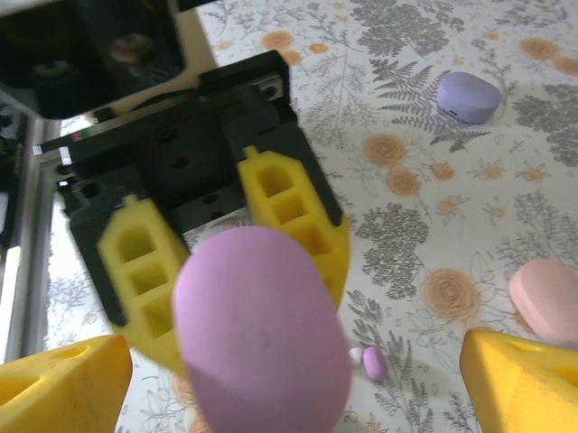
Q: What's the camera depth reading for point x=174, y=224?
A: The estimated depth of point x=174, y=224 from the camera is 0.159m.
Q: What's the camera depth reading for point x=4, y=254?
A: The estimated depth of point x=4, y=254 from the camera is 0.314m.
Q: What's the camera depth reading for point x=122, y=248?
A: The estimated depth of point x=122, y=248 from the camera is 0.108m.
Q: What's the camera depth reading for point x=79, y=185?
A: The estimated depth of point x=79, y=185 from the camera is 0.115m.
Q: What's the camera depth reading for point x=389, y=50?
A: The estimated depth of point x=389, y=50 from the camera is 0.419m.
